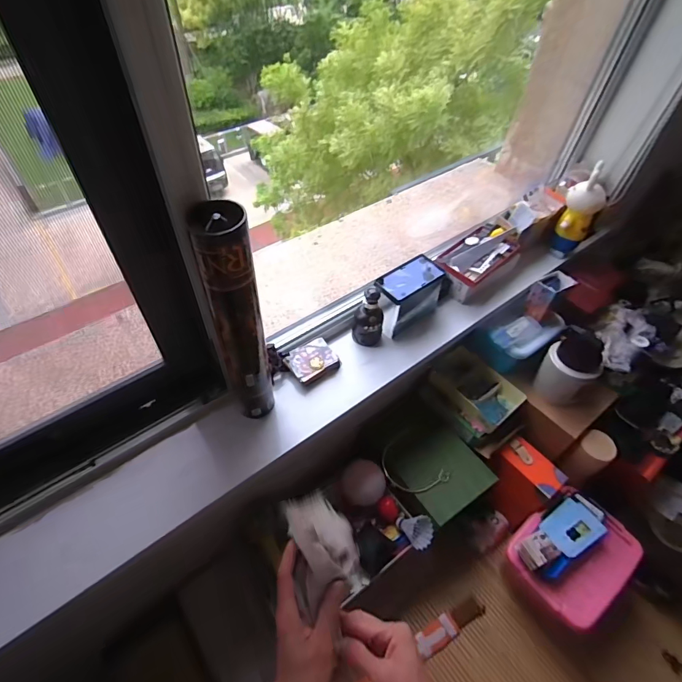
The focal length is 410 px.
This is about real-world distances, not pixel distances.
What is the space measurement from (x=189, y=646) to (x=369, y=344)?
0.764m

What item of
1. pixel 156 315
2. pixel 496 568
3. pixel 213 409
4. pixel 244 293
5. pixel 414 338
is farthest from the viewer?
pixel 496 568

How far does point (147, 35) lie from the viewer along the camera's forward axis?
328mm

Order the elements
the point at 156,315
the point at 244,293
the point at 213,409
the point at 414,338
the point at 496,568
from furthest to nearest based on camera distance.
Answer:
the point at 496,568 > the point at 414,338 > the point at 213,409 > the point at 156,315 > the point at 244,293

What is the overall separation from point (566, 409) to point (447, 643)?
22.55 inches

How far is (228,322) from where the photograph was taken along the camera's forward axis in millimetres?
533

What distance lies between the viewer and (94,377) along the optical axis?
2.496ft

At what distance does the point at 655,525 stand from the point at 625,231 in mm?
970

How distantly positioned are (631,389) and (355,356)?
0.676 metres

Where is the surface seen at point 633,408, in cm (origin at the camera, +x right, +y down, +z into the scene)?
(67.2, 15.4, 97.0)

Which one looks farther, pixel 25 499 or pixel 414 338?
pixel 414 338

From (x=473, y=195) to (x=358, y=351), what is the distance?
566 millimetres

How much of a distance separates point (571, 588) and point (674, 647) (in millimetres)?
304

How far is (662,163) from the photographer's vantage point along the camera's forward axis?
4.336 ft

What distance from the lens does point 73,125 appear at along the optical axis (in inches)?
14.99

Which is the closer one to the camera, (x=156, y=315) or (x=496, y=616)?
(x=156, y=315)

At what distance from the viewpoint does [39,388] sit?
0.743 metres

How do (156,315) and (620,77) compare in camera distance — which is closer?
(156,315)

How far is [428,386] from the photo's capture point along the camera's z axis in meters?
1.008

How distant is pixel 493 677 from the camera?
88.1cm

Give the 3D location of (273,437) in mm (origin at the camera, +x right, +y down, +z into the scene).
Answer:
(-123, 173, 733)

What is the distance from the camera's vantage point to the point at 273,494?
35.09 inches

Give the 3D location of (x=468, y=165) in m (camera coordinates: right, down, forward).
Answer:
(0.410, -0.568, 1.326)
